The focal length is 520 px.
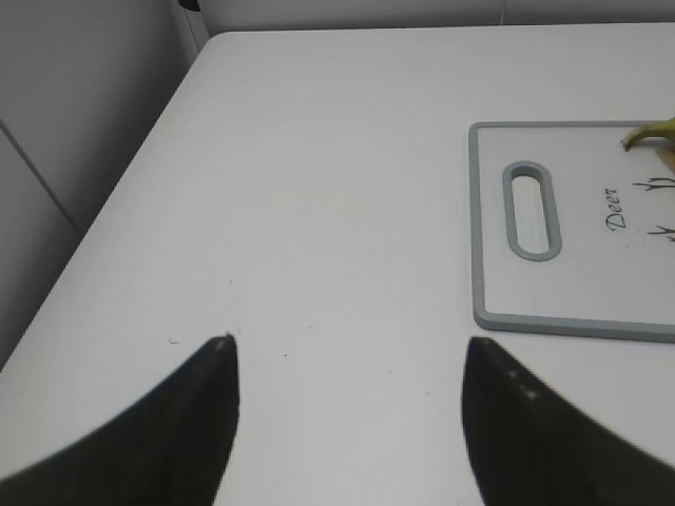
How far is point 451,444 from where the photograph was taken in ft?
1.079

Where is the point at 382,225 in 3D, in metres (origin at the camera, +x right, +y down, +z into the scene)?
(0.037, -0.011, 0.454)

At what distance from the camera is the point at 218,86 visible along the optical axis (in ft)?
2.070

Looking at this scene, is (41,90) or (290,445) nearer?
(290,445)

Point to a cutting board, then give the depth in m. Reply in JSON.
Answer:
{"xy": [497, 306], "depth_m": 0.385}

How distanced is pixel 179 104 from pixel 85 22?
124 mm

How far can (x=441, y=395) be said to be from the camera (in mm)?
349

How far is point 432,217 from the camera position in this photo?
451 mm

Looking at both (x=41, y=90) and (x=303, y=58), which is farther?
(x=303, y=58)

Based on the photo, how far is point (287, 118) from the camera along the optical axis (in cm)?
57.3

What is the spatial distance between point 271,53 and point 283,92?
0.302 ft

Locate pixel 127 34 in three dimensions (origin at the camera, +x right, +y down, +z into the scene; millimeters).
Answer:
(-254, -242, 621)

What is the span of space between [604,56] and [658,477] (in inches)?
23.70

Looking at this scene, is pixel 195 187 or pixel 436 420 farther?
pixel 195 187

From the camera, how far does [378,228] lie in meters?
0.452

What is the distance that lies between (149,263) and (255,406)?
17.7 centimetres

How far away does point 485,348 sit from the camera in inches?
4.33

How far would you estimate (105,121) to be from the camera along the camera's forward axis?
587 millimetres
